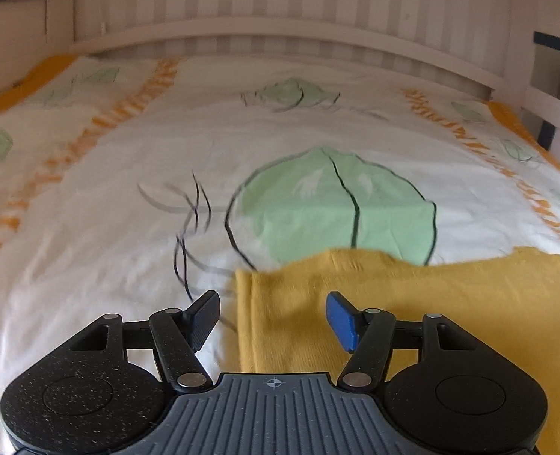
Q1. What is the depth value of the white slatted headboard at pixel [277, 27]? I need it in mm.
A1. around 760 mm

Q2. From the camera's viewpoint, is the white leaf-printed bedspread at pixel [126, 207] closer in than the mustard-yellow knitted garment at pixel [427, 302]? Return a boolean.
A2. false

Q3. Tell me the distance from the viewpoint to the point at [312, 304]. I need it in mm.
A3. around 184 mm

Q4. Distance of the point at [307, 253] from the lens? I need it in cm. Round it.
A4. around 23 cm

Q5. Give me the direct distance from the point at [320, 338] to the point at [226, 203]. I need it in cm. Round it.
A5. around 17 cm

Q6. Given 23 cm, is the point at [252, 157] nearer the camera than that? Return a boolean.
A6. false

